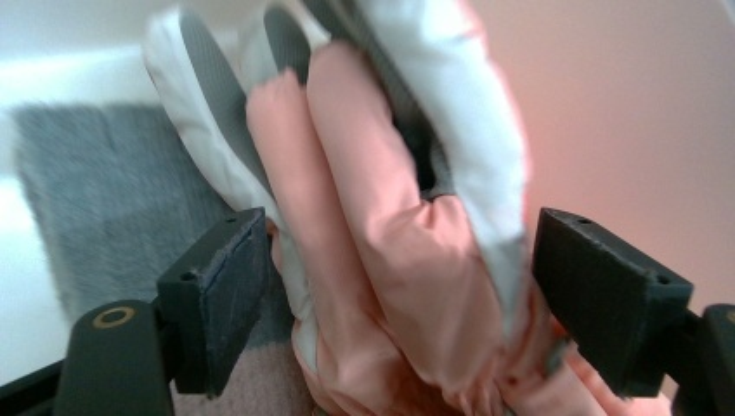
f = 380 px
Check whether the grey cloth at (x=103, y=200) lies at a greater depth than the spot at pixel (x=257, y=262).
Yes.
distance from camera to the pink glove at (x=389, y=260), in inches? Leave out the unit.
3.3
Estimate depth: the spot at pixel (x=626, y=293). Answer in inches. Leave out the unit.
2.8
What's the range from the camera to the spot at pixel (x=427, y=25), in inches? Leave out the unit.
3.0
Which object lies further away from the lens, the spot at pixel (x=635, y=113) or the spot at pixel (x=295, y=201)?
spot at pixel (x=635, y=113)
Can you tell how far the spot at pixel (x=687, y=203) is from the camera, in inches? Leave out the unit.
12.3
